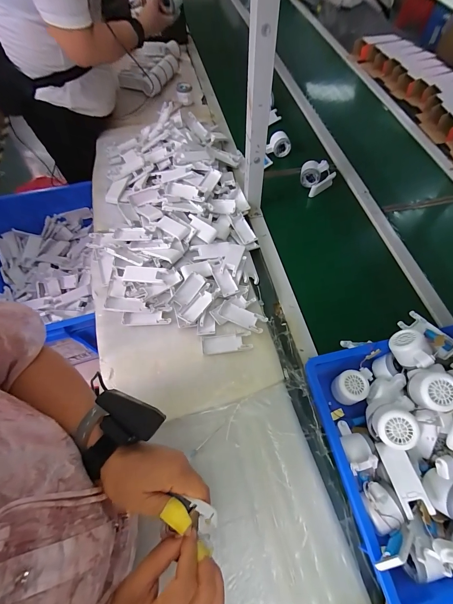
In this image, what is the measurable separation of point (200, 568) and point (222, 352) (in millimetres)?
356

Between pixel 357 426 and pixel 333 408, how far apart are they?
0.169ft

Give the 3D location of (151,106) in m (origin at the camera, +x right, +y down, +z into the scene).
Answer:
(-0.270, -0.708, 1.079)

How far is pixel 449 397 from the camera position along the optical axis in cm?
38.1

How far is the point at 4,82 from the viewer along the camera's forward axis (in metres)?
0.829

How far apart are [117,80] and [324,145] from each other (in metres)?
0.793

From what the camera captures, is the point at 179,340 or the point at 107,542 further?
the point at 179,340

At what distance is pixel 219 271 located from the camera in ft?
2.101

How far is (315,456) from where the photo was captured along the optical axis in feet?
1.566

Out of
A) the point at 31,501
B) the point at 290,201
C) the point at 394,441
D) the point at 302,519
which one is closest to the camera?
the point at 31,501

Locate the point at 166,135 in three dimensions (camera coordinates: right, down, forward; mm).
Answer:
(-167, -470, 836)

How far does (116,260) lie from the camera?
663 mm

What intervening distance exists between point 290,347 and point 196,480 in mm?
361

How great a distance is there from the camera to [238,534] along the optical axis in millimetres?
421

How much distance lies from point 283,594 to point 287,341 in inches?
16.18

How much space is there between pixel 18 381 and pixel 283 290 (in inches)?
20.27

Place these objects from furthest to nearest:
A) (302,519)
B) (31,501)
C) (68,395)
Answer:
(302,519)
(68,395)
(31,501)

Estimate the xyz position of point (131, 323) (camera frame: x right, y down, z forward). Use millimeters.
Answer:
(-203, 49, 614)

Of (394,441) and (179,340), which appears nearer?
(394,441)

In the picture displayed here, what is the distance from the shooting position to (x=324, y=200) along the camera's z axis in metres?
0.842

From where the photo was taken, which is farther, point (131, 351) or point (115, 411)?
point (131, 351)

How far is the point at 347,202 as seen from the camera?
82.2 cm

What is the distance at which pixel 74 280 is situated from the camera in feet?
2.835
